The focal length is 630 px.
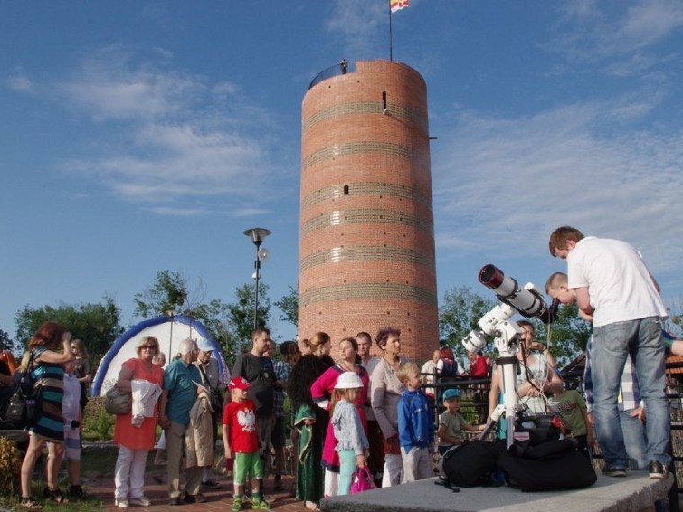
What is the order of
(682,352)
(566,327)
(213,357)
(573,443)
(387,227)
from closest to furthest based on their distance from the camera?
(573,443)
(682,352)
(213,357)
(387,227)
(566,327)

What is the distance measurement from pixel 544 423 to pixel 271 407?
4482mm

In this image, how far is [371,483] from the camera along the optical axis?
5884mm

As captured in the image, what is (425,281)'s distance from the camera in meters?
25.6

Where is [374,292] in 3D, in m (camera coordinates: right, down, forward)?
(1.29, 1.41, 24.44)

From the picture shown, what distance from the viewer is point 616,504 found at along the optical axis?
9.00 ft

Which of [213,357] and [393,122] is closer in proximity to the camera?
[213,357]

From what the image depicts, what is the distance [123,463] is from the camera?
7070 mm

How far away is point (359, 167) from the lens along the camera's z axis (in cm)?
2540

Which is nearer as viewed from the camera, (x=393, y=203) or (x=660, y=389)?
(x=660, y=389)

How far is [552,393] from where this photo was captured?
6.42 meters

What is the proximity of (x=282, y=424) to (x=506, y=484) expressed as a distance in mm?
5955

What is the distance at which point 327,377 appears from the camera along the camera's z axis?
654 cm

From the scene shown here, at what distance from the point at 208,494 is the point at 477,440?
5577mm

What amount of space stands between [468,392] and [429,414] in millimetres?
10489

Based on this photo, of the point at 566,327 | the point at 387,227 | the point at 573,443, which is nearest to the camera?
the point at 573,443

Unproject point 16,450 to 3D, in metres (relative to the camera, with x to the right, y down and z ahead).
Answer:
(-3.68, 2.20, 7.22)

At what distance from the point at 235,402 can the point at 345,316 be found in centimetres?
1746

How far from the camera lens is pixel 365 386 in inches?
262

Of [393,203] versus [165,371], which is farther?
[393,203]

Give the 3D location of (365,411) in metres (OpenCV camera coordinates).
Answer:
(0.25, 1.63, 6.68)

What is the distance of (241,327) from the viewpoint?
149ft

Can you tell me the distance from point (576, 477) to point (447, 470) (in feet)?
2.09
